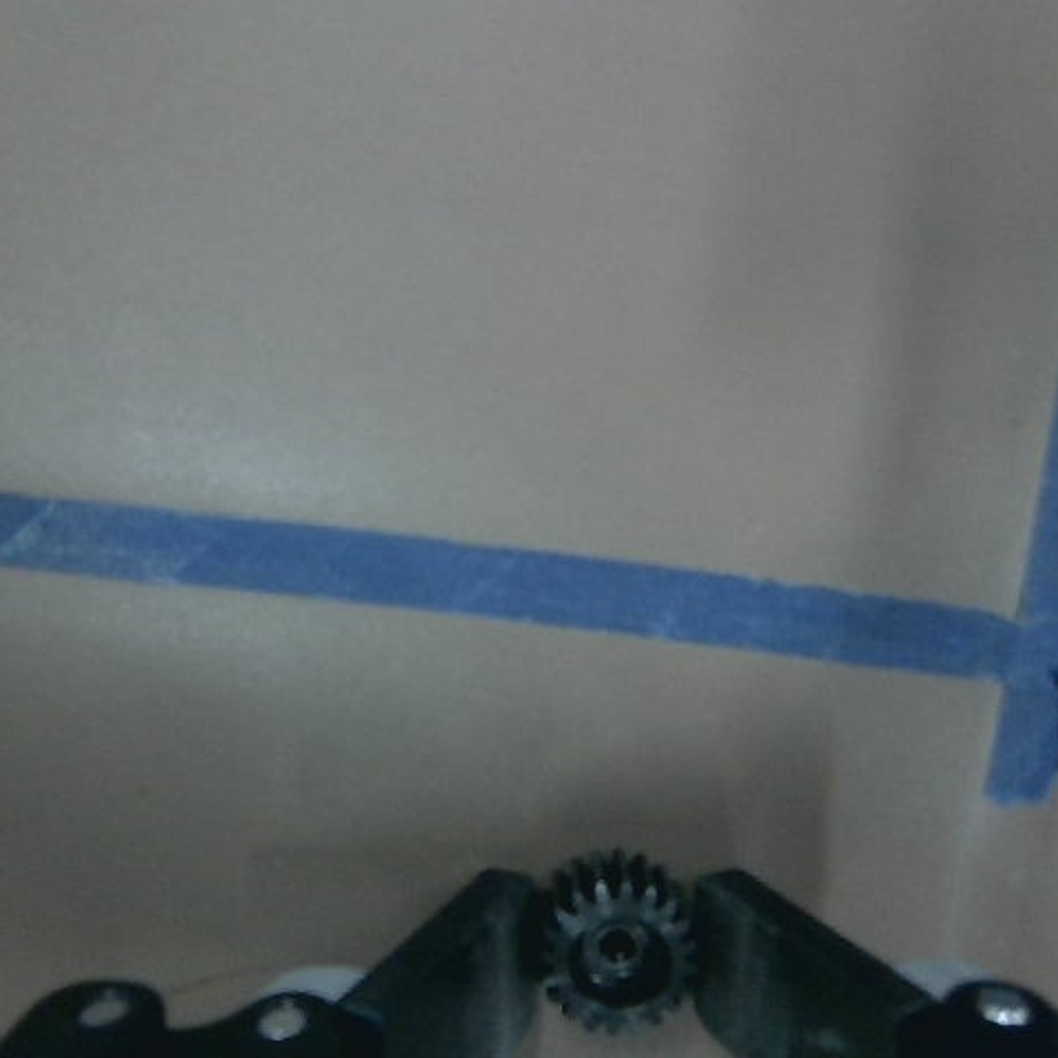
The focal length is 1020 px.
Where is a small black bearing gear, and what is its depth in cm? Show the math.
Position in the image: (618, 931)
Opposite edges: (545, 942), (693, 942)
Size in the image = 693 - 545 = 148 px
Actual size ~ 1.9 cm
Depth = focal length * actual size / size in the image = 1020 * 1.9 / 148 = 13.1 cm
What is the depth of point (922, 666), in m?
0.14
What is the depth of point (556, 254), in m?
0.13
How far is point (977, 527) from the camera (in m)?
0.14
